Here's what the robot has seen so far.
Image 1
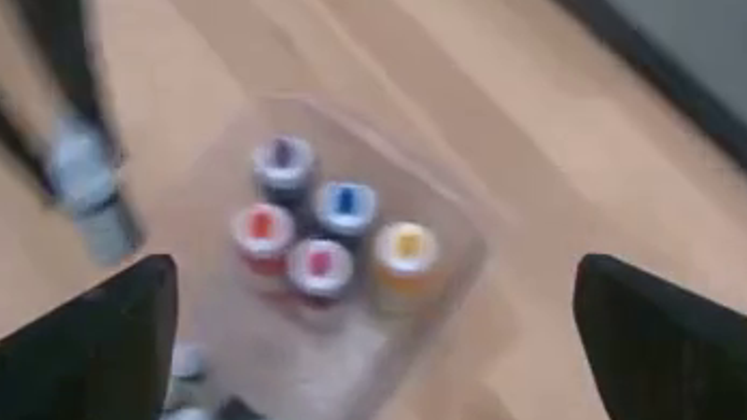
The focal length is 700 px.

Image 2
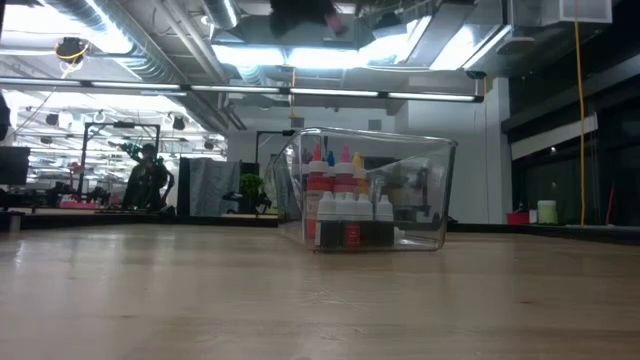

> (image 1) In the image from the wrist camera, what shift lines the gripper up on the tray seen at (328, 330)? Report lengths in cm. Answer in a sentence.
The planar move that aligns the end effector with the tray seen at (328, 330) is 0.9 cm to the left and 19.6 cm down.
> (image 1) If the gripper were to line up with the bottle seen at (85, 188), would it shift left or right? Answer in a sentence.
Horizontally, the bottle seen at (85, 188) is offset from the gripper to the left.
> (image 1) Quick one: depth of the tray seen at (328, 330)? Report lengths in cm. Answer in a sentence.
Along the camera's viewing axis, the tray seen at (328, 330) is 44.5 cm out.
